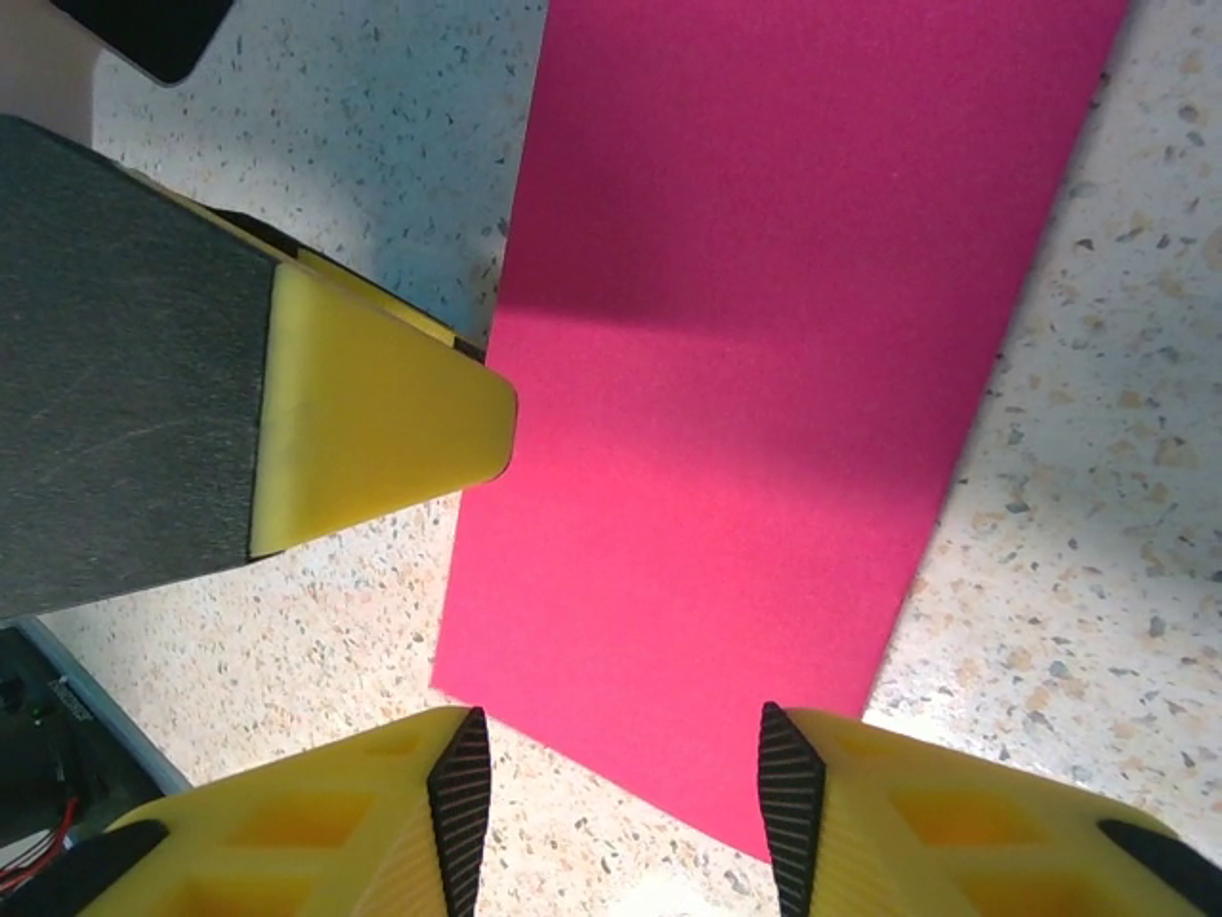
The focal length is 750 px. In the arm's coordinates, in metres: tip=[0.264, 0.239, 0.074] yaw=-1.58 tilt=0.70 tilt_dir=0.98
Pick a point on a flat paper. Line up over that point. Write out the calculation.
Flat paper: pixel (764, 327)
Going straight down, the gripper lands at: (818, 612)
Offset right in the picture ≈ -0.012 m
Offset up in the picture ≈ 0.056 m
Picture right, in the arm's axes = (cos(yaw), sin(yaw)) = (cos(-1.58), sin(-1.58)) = (-0.009, -1.000)
Picture up, in the arm's axes = (-sin(yaw), cos(yaw)) = (1.000, -0.009)
Move = offset right * picture right + offset up * picture up = -0.012 * (-0.009, -1.000) + 0.056 * (1.000, -0.009) = (0.056, 0.011) m
Goal = tip + move = (0.264, 0.239) + (0.056, 0.011) = (0.320, 0.250) m
Distance to move = sqrt(0.056^2 + 0.011^2) = 0.057 m
Already lined up (within 0.02 m)? 0.057 >= 0.02, so no
